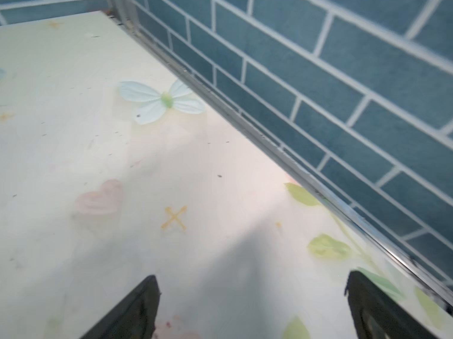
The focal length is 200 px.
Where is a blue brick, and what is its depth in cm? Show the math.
Pixel: (296, 70)
Opposite edges: (275, 74), (290, 49)
Size in the image = √((290 − 275)² + (74 − 49)²) = 29 px
Real size ≈ 3.2 cm
Distance from the camera = focal length × real size / size in the image = 200 × 3.2 / 29 = 22.1 cm
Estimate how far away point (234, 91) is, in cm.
32.1
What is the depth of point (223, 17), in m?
0.260
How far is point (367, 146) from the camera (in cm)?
21.5
